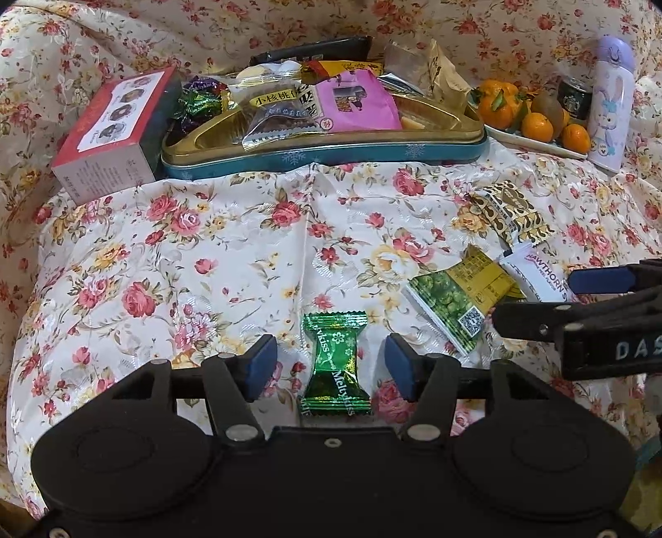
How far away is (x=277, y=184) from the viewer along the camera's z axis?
22.1cm

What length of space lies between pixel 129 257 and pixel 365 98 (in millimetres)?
232

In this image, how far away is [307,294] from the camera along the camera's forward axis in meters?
0.182

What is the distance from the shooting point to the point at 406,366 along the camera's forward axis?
112 millimetres

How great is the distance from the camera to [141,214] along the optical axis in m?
0.217

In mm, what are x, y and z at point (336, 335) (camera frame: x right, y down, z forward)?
(1, 34, 161)

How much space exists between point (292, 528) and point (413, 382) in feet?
0.242

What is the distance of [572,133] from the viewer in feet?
0.903

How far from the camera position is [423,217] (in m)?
0.217

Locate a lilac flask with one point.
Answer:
[611,104]

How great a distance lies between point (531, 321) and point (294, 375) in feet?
0.405

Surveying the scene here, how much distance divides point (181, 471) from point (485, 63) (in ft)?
1.588

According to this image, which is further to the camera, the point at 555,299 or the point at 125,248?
the point at 125,248

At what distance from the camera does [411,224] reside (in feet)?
0.706

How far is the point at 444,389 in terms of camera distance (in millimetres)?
79

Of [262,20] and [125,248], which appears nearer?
[125,248]

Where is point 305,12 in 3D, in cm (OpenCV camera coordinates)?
(-3.4, -29.7, 26.1)

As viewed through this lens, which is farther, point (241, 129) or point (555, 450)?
point (241, 129)
